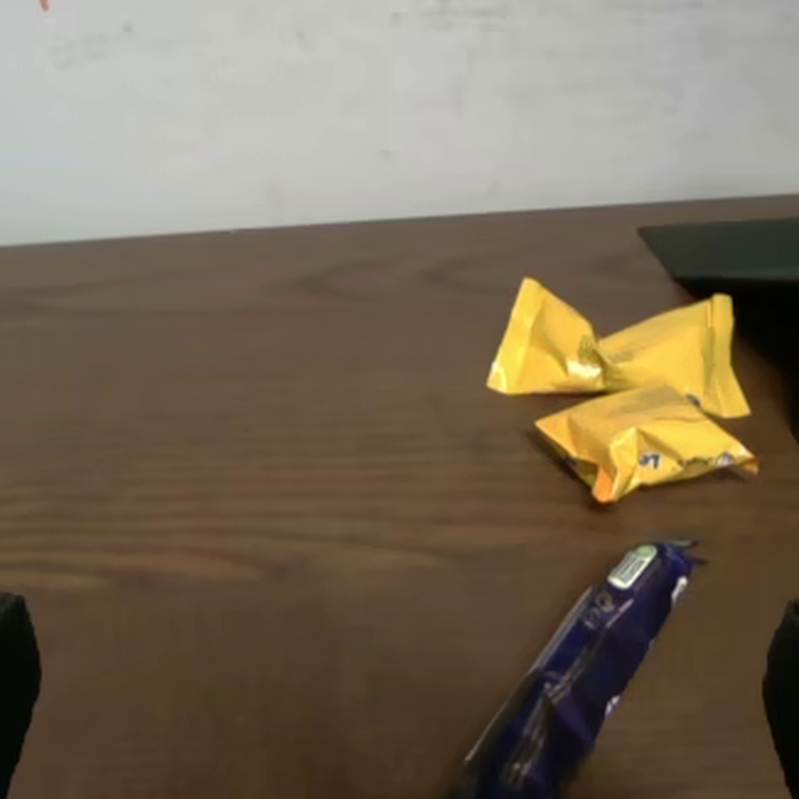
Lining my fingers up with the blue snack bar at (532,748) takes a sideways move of forty millimetres to the right.
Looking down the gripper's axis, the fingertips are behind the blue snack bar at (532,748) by eighty-five millimetres.
